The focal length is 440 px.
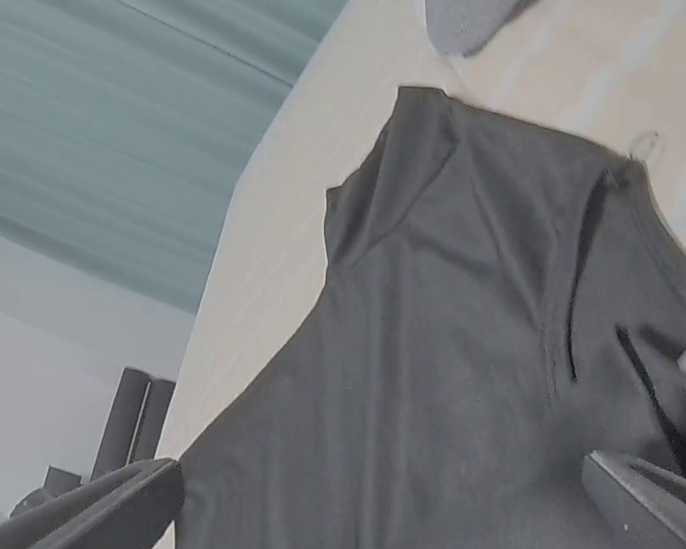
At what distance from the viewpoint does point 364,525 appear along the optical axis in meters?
0.204

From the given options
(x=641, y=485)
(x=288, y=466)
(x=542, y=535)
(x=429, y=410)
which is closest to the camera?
(x=641, y=485)

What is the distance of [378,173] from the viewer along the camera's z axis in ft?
1.026

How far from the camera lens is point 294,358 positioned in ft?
1.243

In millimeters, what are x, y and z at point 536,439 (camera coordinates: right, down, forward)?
(67, 59, 142)

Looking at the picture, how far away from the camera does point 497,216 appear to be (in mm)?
195

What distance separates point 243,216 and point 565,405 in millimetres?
1036

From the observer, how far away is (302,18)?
55.42 inches

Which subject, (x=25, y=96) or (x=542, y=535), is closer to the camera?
(x=542, y=535)

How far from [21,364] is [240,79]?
6.213 feet

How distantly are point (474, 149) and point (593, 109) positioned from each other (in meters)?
0.067

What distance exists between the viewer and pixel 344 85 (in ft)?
2.160

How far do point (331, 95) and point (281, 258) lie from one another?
0.327 metres

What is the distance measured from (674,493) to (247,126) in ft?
6.136

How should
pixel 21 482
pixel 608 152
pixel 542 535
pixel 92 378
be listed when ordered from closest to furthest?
pixel 542 535, pixel 608 152, pixel 21 482, pixel 92 378

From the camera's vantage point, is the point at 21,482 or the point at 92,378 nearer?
the point at 21,482

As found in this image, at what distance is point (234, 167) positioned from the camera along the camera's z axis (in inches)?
75.63

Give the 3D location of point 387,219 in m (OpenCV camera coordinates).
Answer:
(0.031, -0.038, 0.304)

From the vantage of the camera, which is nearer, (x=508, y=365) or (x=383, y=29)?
(x=508, y=365)

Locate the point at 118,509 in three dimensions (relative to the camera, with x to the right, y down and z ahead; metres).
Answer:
(-0.041, 0.043, 0.070)

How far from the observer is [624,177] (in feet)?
0.463

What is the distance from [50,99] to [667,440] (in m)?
2.221

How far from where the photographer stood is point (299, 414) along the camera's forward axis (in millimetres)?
328
